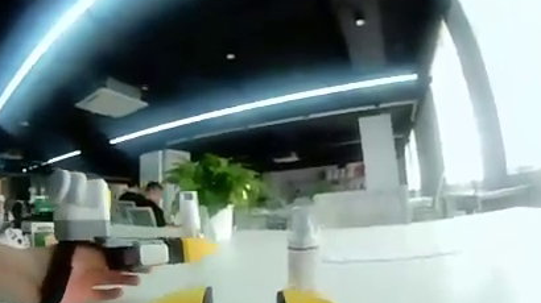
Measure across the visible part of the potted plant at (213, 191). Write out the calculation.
Actual size ≈ 25.0 cm
Edges: (176, 166), (234, 205)
Apparent size = √((234 - 176)² + (205 - 166)²) = 70 px
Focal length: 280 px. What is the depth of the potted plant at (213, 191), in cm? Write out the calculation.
Distance = focal length · actual size / apparent size = 280 · 25.0 / 70 = 100.0 cm
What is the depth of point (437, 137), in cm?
369.0
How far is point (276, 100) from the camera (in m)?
4.343
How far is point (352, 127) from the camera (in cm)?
574.0
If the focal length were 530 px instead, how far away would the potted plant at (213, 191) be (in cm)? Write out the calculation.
Distance = focal length · actual size / apparent size = 530 · 25.0 / 70 = 189.3 cm
